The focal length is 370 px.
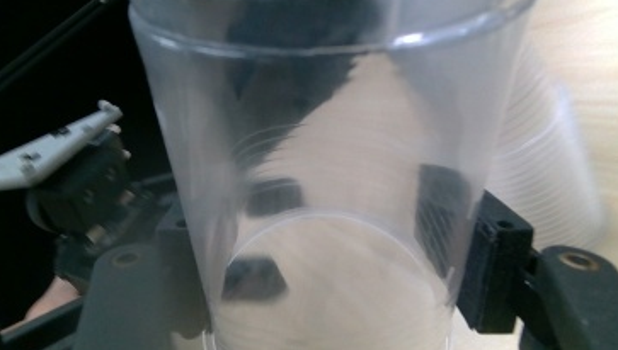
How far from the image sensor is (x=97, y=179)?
0.202 metres

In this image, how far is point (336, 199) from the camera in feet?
0.206

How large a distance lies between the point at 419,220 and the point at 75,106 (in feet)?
4.119

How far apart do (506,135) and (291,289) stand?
14.1 cm

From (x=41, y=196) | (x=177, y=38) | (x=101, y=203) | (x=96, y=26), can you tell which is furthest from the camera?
(x=96, y=26)

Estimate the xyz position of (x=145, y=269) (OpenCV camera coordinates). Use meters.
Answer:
(-0.028, 0.016, 0.063)

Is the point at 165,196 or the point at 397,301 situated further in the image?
the point at 165,196

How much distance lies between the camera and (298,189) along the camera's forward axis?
6.2 centimetres

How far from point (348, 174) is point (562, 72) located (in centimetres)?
35.0

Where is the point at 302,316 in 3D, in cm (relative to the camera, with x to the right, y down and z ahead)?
(-0.1, 2.8, 7.3)

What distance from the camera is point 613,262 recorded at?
0.201m

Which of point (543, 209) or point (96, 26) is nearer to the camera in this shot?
point (543, 209)

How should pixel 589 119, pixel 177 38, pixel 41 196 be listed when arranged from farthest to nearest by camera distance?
pixel 589 119 > pixel 41 196 > pixel 177 38

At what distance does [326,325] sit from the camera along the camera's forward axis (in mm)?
74

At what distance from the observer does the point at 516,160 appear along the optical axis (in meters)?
0.175

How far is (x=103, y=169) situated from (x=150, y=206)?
0.034 metres

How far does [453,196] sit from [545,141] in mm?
133

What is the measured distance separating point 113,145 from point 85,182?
1.21 inches

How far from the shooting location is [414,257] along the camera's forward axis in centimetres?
7.1

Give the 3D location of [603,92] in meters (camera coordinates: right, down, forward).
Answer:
(0.221, -0.062, 0.284)

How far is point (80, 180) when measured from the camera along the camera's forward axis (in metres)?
0.191

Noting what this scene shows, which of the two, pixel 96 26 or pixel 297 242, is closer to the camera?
pixel 297 242

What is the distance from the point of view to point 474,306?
0.266 ft
